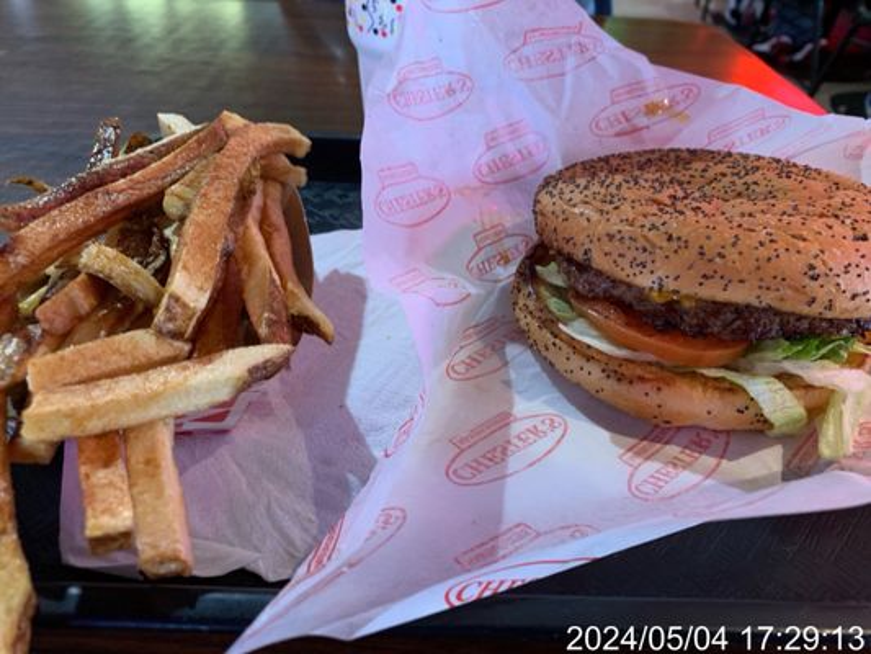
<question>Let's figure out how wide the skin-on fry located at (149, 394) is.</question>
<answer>0.014 m.</answer>
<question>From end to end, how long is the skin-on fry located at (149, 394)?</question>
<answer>0.080 m.</answer>
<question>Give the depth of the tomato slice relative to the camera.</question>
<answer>0.418 m.</answer>
